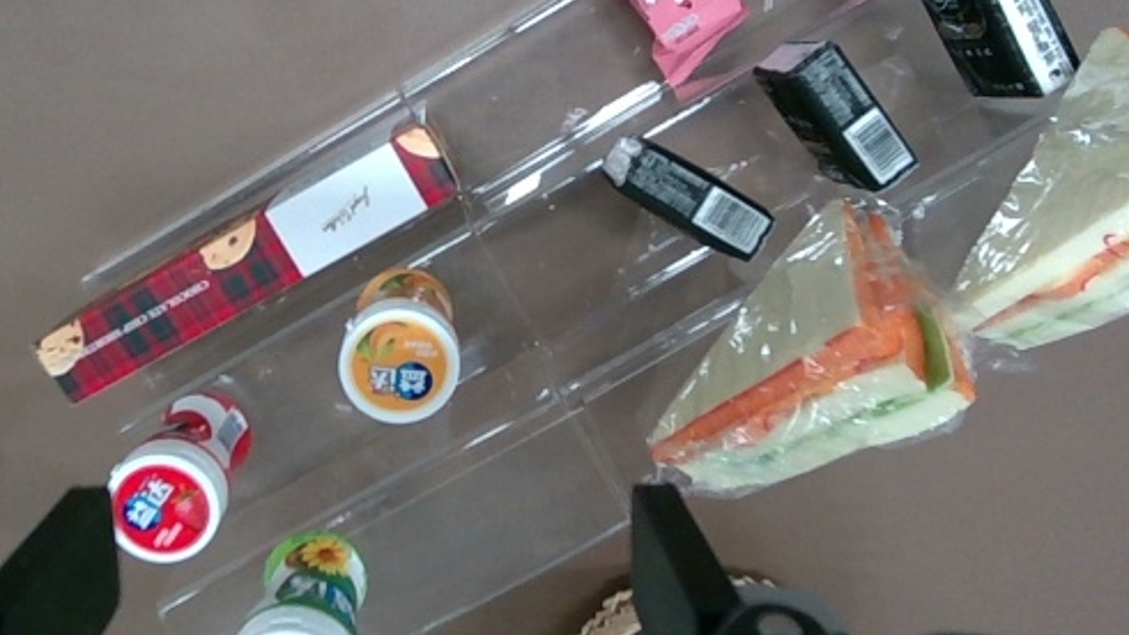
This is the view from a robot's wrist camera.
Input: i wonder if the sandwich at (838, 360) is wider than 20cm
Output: No.
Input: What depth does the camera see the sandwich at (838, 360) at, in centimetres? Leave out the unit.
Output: 33.0
